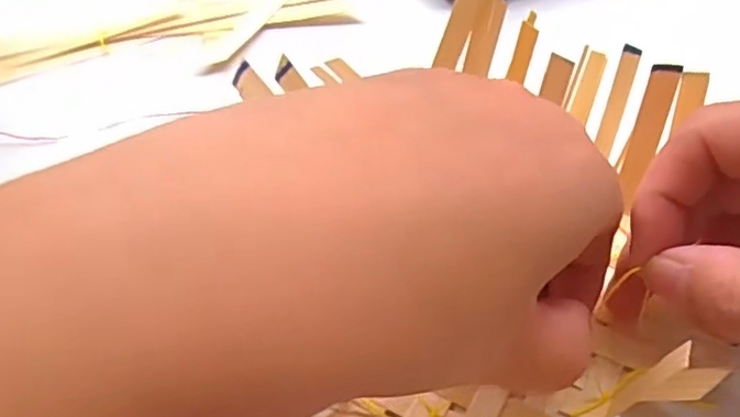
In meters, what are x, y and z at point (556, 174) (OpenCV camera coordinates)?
(0.039, -0.007, 0.137)

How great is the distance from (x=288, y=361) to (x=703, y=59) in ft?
0.837

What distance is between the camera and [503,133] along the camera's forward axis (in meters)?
0.134

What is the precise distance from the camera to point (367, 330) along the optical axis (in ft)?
0.365

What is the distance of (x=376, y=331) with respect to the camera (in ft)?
0.367

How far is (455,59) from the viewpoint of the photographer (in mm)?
241

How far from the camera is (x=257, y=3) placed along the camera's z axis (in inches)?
12.30

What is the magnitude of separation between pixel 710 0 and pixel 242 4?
211 mm

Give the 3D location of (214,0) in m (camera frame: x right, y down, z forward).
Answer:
(-0.061, -0.088, 0.316)

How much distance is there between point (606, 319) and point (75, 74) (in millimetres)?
219

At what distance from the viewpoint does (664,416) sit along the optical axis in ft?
0.607

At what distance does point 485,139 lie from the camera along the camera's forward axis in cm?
13.1

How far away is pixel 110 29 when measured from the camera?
0.312 metres

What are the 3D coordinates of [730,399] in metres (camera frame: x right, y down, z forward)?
(0.106, 0.057, 0.182)

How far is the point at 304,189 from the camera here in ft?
0.387
